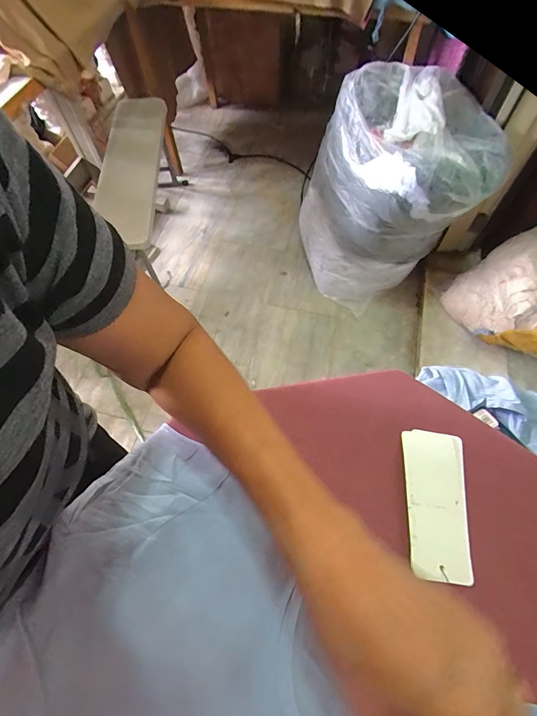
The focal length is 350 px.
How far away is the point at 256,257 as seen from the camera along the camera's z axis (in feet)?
5.071

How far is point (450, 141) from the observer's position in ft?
3.429

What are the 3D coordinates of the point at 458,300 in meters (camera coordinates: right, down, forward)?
(0.727, -0.221, 1.329)

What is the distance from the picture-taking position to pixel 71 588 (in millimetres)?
278

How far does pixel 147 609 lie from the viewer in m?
0.272

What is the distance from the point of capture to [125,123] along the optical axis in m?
1.367

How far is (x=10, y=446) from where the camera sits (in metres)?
0.154

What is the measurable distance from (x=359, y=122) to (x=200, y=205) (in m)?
0.972

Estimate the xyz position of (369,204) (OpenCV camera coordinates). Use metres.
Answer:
(0.311, -0.476, 1.076)

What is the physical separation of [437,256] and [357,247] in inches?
18.87

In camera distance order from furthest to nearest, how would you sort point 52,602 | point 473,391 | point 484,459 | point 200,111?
point 200,111, point 473,391, point 484,459, point 52,602

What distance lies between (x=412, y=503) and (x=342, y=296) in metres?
1.219

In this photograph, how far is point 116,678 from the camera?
253 mm

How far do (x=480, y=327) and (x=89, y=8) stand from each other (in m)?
1.593

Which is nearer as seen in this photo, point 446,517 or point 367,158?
point 446,517

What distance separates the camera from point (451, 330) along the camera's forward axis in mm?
1282

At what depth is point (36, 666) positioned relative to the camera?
0.255 meters

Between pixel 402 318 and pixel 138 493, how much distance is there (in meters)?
1.337

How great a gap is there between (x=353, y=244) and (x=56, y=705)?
4.182 ft

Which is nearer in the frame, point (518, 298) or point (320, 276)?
point (518, 298)

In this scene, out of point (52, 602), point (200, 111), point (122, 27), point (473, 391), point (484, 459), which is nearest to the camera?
point (52, 602)

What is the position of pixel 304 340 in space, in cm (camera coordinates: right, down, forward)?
(13.4, -6.7, 131.5)
